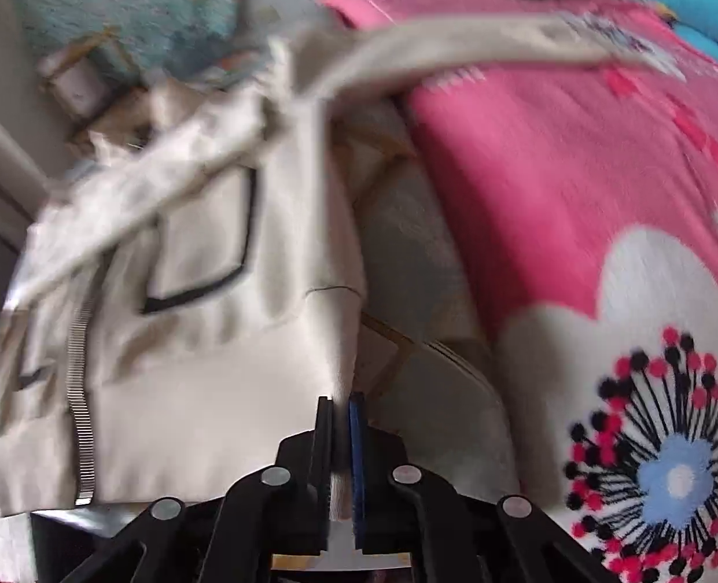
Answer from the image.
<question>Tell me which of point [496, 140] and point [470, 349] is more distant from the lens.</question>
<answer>point [496, 140]</answer>
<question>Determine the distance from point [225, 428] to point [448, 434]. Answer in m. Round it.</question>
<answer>0.12</answer>
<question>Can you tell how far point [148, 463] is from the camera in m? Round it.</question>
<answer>0.18</answer>
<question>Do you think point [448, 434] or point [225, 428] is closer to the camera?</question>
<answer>point [448, 434]</answer>
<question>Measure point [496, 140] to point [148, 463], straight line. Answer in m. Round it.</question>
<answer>0.33</answer>
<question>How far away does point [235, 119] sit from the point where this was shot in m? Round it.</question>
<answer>0.34</answer>
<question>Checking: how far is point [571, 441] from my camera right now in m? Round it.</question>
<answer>0.15</answer>
